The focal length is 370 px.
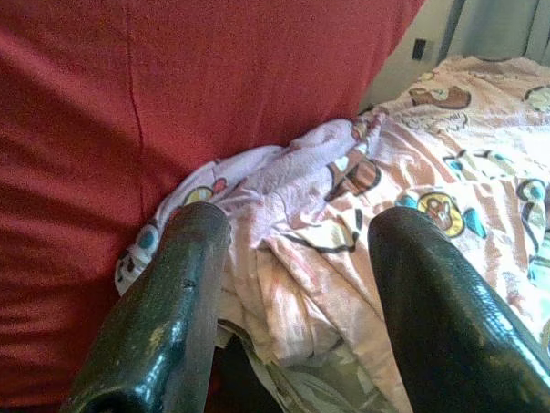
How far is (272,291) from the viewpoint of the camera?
47.4 centimetres

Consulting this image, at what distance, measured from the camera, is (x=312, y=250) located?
0.498 metres

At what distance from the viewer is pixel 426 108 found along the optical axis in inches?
37.28

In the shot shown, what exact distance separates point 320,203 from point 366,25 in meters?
0.339

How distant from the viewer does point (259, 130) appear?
685 mm

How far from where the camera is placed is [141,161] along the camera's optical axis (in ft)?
1.587

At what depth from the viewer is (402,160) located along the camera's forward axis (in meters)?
0.727

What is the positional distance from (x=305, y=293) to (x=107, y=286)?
0.298 m

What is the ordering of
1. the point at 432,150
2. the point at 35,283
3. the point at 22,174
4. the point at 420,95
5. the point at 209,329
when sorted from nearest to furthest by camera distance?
the point at 209,329
the point at 22,174
the point at 35,283
the point at 432,150
the point at 420,95

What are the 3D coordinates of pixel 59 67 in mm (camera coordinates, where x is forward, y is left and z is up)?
(329, 195, 125)

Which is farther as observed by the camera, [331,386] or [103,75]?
[331,386]

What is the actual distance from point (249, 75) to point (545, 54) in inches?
51.70

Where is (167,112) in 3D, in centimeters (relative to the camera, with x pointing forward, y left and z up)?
(46.9, 13.8, 12.0)

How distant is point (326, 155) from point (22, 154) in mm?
463

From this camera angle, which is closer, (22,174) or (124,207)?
(22,174)

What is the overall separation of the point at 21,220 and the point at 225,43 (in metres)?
0.313

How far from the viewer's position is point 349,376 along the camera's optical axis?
0.456 m

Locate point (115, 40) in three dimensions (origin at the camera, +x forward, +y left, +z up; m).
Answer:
(0.355, 0.156, 0.161)

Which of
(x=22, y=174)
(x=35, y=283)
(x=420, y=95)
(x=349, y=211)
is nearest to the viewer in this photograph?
(x=22, y=174)

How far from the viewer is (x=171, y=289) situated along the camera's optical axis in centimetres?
6.2

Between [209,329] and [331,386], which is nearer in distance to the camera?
[209,329]

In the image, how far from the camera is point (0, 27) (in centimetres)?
28.3

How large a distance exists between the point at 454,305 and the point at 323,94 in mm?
718
